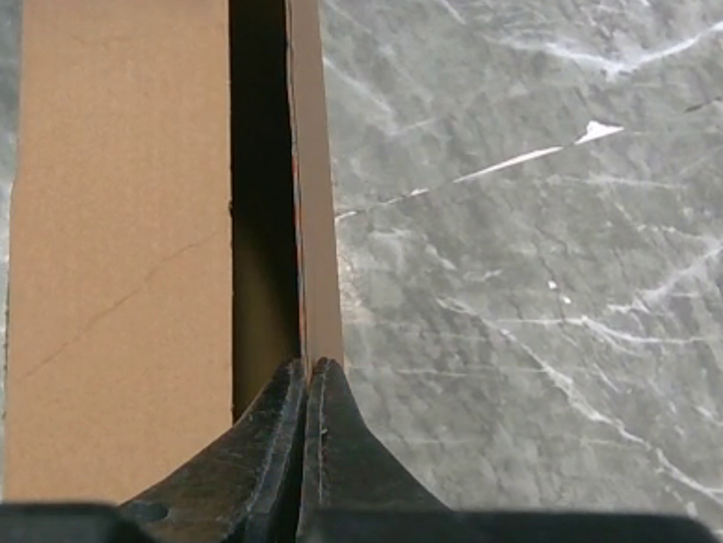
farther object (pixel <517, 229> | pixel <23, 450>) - Pixel <517, 229>
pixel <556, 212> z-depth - 394 mm
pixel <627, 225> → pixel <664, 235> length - 21 mm
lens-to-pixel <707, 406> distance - 380 mm
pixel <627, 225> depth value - 396 mm
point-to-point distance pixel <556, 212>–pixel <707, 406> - 126 mm
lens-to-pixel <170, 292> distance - 175 mm
